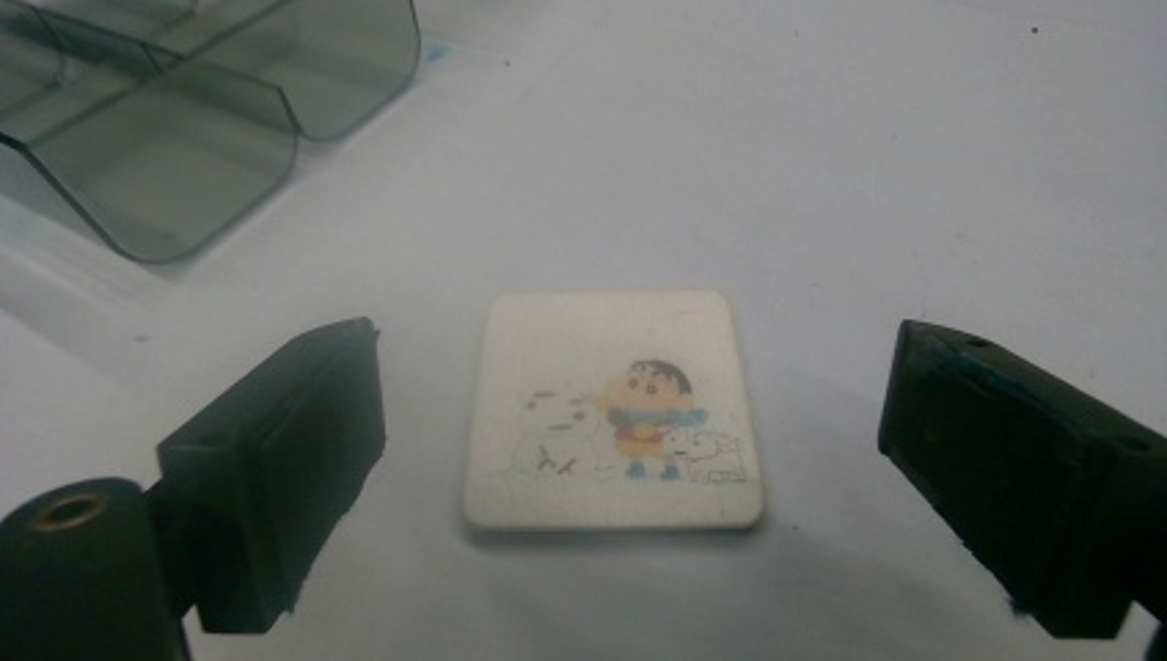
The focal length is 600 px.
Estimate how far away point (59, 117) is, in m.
0.21
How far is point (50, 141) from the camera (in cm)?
20.0
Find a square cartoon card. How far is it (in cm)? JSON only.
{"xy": [615, 433], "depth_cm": 12.9}
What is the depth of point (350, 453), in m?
0.08
